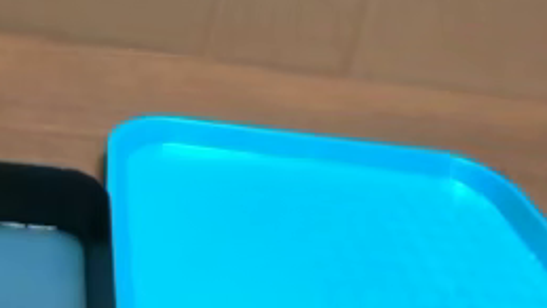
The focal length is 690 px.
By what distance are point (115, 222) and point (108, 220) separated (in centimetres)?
3.4

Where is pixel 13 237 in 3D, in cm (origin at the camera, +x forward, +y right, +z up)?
(34.9, -13.8, -4.4)

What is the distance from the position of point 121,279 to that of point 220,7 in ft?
1.110

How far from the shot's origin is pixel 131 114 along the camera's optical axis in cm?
50.5

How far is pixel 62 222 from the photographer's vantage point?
36.3cm

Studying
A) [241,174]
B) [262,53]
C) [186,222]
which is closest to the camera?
[186,222]

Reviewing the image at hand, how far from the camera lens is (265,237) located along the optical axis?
0.418 metres

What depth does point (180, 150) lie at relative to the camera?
0.473 metres

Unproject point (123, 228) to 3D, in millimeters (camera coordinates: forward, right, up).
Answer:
(379, -85, -42)

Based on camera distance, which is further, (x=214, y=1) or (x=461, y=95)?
(x=461, y=95)

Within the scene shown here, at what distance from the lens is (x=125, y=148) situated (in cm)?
44.7

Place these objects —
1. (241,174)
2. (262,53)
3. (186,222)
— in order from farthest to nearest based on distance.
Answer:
(262,53) → (241,174) → (186,222)

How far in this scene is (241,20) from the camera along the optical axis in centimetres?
62.9

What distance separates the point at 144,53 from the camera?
0.605 meters

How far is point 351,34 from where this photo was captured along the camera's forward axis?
26.33 inches

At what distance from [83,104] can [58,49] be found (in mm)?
96

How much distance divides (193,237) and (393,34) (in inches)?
14.40

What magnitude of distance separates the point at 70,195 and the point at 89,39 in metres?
0.274

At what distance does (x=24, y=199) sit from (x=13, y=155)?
0.256 ft

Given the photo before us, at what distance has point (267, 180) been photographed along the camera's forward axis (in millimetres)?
473

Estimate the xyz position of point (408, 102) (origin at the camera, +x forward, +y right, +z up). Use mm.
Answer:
(668, 124, 49)

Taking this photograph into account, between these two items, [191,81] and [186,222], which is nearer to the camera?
[186,222]

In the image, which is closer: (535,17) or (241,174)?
(241,174)
